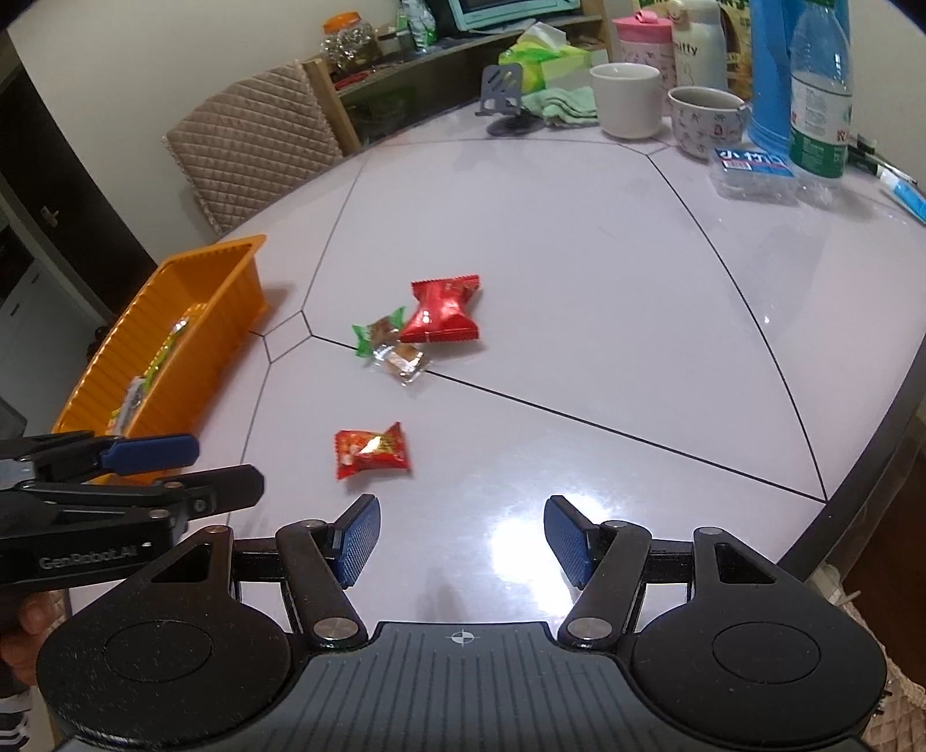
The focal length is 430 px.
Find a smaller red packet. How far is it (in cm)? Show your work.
Pixel: (358, 450)
Edges: (336, 455), (405, 445)
Apparent size = sqrt((405 - 336)**2 + (455 - 445)**2) = 70 px
Real size ~ 4.3 cm
Depth = focal length * real size / apparent size = 430 * 4.3 / 70 = 26.4 cm
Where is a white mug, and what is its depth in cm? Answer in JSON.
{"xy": [628, 89], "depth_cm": 35.7}
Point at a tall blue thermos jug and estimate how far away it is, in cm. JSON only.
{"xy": [770, 126], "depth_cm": 32.5}
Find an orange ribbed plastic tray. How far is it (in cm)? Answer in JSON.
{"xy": [184, 272], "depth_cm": 43.2}
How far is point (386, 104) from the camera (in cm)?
119.5
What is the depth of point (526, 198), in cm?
38.9
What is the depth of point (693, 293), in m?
0.271
